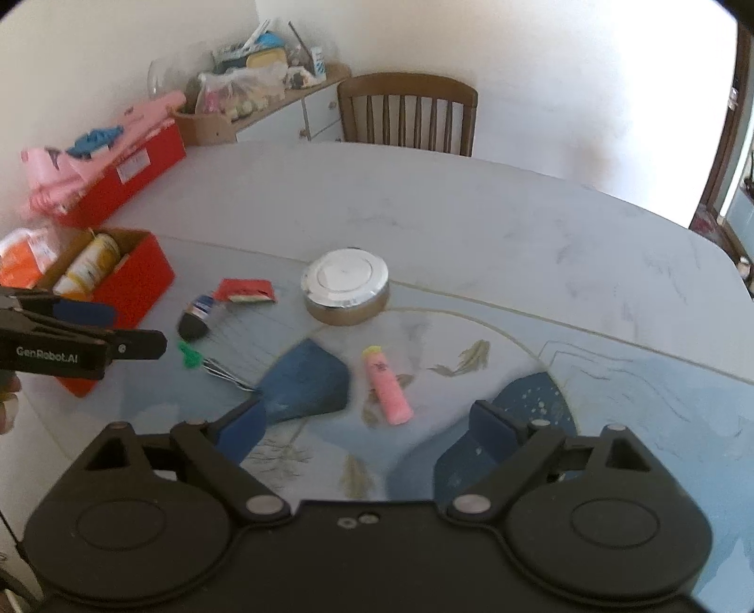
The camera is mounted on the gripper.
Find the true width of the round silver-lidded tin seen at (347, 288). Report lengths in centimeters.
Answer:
7.2 centimeters
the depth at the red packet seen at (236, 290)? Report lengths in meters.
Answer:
0.305 meters
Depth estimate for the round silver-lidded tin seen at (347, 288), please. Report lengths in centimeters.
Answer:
28.7 centimeters
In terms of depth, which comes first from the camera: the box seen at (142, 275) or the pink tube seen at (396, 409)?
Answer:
The pink tube
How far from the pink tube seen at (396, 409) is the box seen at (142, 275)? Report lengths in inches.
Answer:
11.3 inches
